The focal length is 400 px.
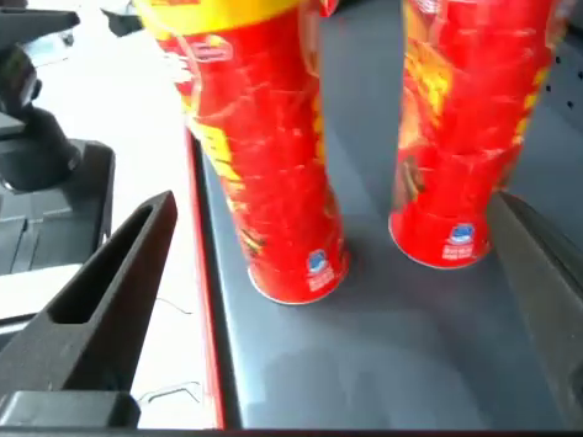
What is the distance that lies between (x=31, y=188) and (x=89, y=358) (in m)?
0.476

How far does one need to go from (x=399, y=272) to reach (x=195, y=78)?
173 millimetres

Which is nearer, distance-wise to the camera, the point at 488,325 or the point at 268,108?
the point at 268,108

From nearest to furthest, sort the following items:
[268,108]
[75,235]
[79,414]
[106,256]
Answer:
1. [79,414]
2. [106,256]
3. [268,108]
4. [75,235]

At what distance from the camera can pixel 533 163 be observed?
0.283 meters

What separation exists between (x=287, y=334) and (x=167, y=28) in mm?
176

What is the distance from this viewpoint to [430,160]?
188 mm

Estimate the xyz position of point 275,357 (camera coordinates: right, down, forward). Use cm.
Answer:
(-1.0, 8.0, 23.1)

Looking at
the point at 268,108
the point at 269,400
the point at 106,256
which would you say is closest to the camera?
the point at 106,256

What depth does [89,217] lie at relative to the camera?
0.459 meters

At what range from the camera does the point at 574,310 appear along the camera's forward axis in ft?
0.265

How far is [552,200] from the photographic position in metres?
0.262

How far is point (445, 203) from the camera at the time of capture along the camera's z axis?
20.1 cm

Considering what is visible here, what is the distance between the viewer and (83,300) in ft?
0.285

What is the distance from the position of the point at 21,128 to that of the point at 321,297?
365 mm

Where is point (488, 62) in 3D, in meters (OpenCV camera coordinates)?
(0.068, -0.054, 0.138)

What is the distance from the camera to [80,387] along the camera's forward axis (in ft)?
0.235

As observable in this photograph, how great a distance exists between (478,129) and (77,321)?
153mm

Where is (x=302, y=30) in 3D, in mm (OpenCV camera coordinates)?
(3, -61, 130)

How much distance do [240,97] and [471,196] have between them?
0.398 ft

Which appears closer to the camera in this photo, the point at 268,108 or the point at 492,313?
the point at 268,108

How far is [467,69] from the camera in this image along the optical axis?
0.142 metres

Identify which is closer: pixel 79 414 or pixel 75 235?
pixel 79 414
